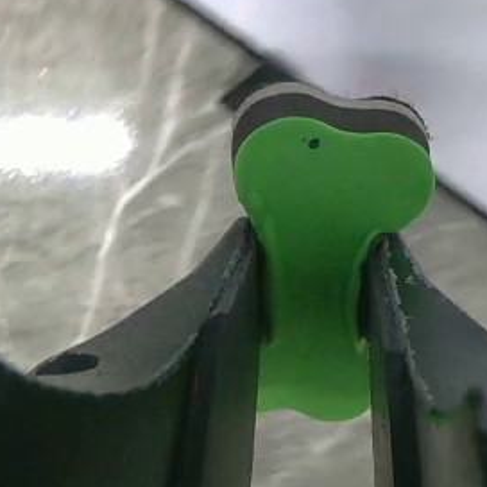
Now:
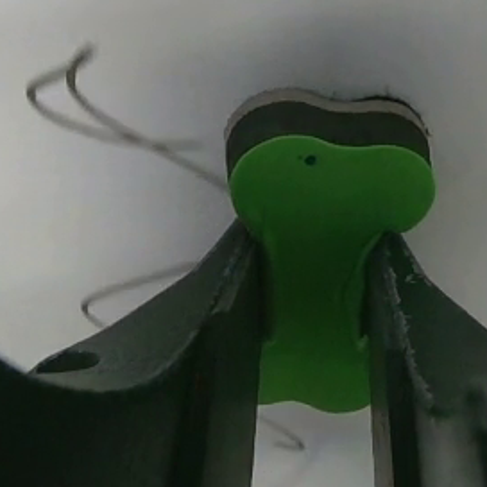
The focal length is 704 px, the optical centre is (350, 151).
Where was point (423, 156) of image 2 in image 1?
moved
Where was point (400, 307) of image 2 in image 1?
on the gripper
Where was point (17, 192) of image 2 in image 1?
out of view
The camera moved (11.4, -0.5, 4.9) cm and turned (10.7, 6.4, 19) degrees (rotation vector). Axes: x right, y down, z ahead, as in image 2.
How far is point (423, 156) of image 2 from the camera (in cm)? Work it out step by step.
In image 1: it moved, so can't triangulate
Depth by eye ≈ 12.4 cm
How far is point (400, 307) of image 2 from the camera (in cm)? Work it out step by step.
In image 1: it moves with the camera, so can't triangulate
Depth by eye ≈ 9.7 cm
